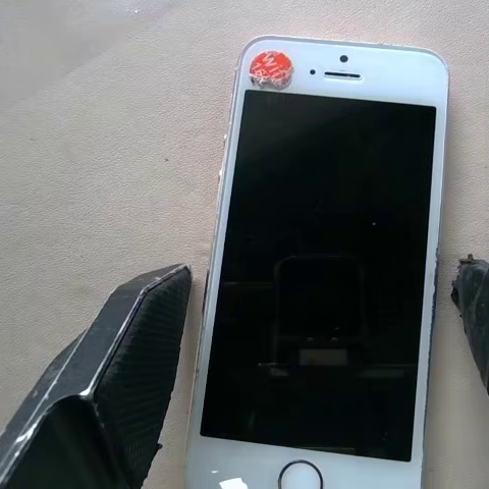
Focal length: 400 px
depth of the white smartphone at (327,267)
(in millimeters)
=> Roughly 96 mm.
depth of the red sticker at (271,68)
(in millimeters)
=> Roughly 104 mm.
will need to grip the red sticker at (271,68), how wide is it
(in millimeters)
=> It measures about 11 mm.
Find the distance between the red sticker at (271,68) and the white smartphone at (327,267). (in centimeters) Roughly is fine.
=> About 5 cm, straight-line.
